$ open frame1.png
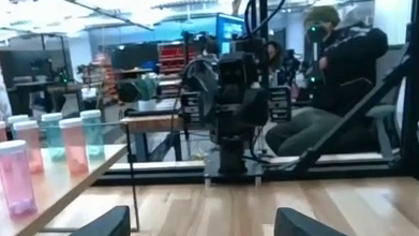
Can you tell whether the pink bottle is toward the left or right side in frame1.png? left
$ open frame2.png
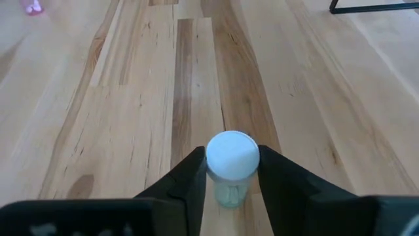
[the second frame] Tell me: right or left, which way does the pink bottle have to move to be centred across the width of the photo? right
